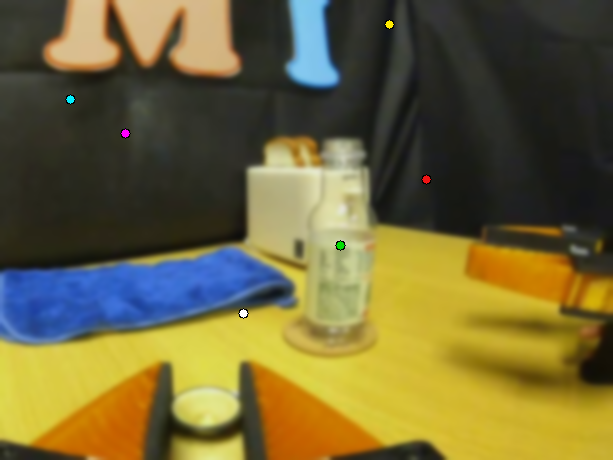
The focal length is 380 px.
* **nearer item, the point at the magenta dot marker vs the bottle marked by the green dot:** bottle marked by the green dot
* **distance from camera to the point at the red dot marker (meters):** 0.982
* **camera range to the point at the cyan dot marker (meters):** 0.402
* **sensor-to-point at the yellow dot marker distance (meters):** 0.827
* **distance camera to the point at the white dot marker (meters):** 0.367
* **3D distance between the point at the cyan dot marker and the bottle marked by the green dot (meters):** 0.422
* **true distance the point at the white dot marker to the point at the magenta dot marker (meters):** 0.341
